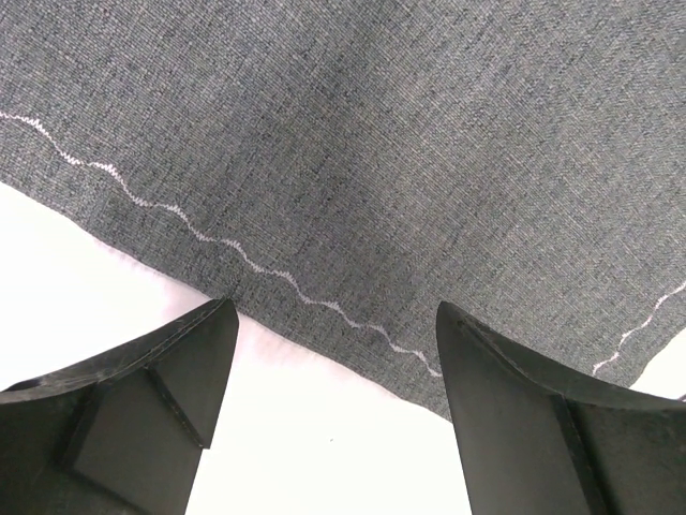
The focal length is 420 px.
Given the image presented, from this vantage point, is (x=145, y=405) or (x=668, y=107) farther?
(x=668, y=107)

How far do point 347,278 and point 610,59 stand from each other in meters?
0.13

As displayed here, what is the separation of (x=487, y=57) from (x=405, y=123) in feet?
0.12

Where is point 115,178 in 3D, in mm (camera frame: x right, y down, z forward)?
(-76, -28, 132)

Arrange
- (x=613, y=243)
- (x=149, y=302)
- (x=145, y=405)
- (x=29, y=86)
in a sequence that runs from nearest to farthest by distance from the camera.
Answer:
(x=145, y=405), (x=29, y=86), (x=149, y=302), (x=613, y=243)

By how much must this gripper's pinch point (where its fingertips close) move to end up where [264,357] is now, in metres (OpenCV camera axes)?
(-0.030, 0.021, 0.015)

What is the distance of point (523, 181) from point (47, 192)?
6.63 inches

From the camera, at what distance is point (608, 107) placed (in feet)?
0.51

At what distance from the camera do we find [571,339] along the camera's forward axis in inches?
7.49

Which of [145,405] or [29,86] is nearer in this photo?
[145,405]

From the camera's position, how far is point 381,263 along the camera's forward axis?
0.16 meters

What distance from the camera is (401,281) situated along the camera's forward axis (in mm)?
164

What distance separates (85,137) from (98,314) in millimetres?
62

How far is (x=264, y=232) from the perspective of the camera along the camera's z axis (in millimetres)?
148

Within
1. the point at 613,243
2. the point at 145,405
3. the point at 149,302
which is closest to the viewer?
the point at 145,405

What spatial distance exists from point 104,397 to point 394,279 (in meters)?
0.11

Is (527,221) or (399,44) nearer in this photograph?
(399,44)

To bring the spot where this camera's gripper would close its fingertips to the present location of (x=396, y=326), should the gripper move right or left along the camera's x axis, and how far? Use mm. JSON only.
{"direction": "right", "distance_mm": 24}

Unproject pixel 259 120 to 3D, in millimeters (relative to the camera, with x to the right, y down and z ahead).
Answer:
(-29, -47, 133)

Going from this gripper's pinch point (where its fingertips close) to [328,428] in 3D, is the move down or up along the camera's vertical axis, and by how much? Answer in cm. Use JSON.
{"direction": "down", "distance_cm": 5.7}

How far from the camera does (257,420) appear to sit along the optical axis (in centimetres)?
17.4

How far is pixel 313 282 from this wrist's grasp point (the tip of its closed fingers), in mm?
15

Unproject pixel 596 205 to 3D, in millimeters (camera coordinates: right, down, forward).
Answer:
(102, -24, 167)

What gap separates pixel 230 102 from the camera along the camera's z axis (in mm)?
131

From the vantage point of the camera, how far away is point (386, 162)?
0.15 m

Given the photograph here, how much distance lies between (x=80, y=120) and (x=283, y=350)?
0.10m

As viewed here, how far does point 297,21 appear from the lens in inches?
4.95
